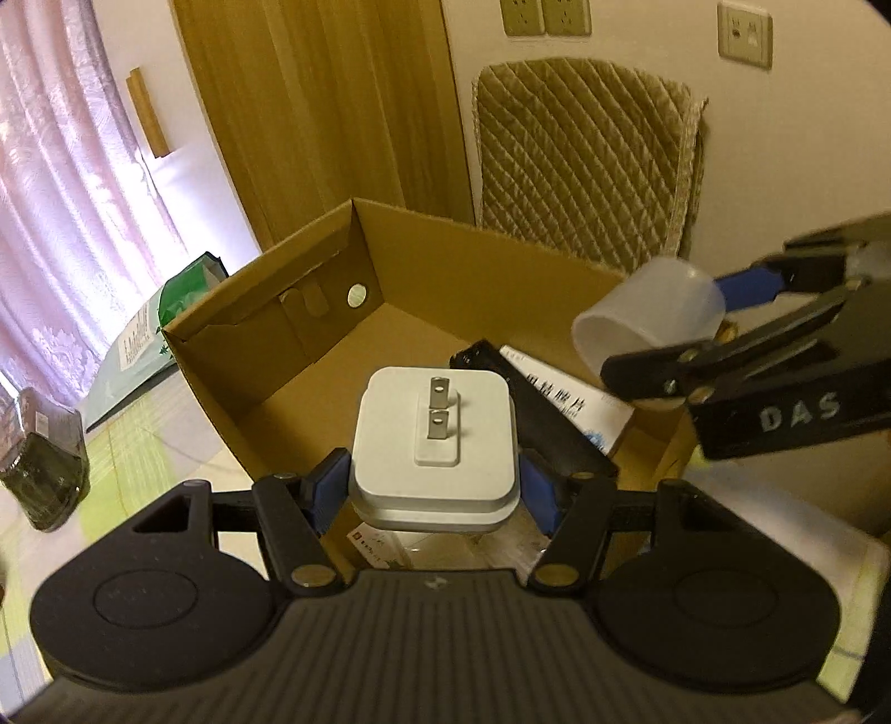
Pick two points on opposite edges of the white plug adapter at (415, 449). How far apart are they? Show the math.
Actual span: about 5.5 cm
Edges: (353, 447), (517, 453)
Apparent span = sqrt((517 - 353)^2 + (453 - 447)^2) = 164 px
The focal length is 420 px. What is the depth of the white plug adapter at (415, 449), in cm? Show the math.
Distance from the camera = focal length * actual span / apparent span = 420 * 5.5 / 164 = 14.1 cm
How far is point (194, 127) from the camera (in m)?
0.490
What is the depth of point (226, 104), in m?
0.441
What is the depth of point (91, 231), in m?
0.898
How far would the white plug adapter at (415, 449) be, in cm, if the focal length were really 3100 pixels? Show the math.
Distance from the camera = focal length * actual span / apparent span = 3100 * 5.5 / 164 = 104.0 cm
